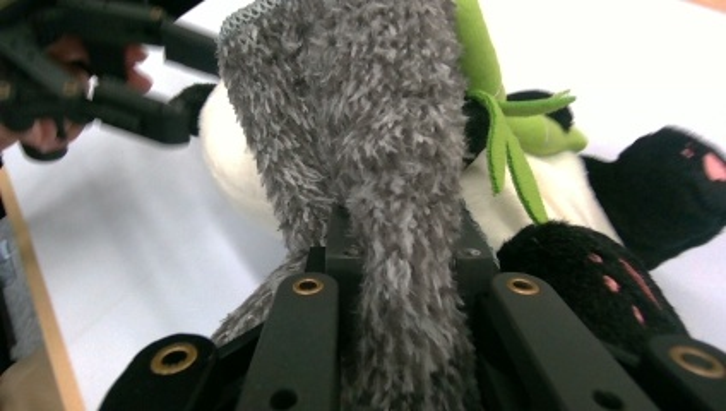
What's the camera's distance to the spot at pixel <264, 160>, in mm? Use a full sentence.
The spot at pixel <264, 160> appears at a camera distance of 105 mm.

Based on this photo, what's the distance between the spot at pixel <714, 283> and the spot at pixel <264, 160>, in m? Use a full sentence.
A straight line from the spot at pixel <714, 283> to the spot at pixel <264, 160> would be 0.229 m long.

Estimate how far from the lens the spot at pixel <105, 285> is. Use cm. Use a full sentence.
From where the picture was taken, the spot at pixel <105, 285> is about 27.4 cm away.

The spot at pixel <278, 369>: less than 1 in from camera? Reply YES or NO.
NO

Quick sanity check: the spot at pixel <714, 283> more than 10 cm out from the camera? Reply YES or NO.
YES

